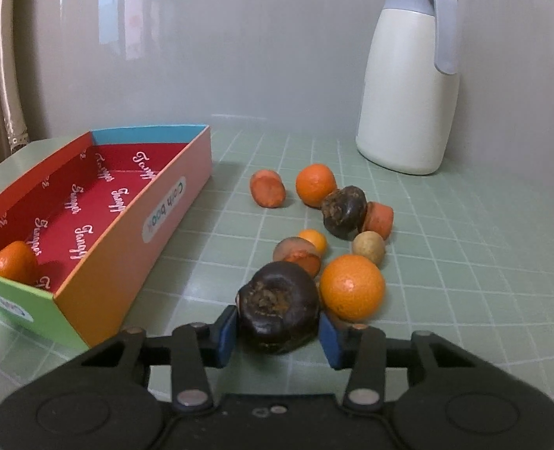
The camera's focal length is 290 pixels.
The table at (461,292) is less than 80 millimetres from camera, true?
no
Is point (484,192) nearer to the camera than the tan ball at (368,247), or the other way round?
The tan ball at (368,247) is in front.
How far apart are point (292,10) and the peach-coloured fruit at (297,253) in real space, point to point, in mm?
Around 397 millimetres.
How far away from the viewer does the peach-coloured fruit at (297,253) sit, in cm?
The peach-coloured fruit at (297,253) sits about 17.5 centimetres away.
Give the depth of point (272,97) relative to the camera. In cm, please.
The depth is 44.8 centimetres.
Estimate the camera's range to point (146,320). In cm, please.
It's about 15.9 centimetres away.
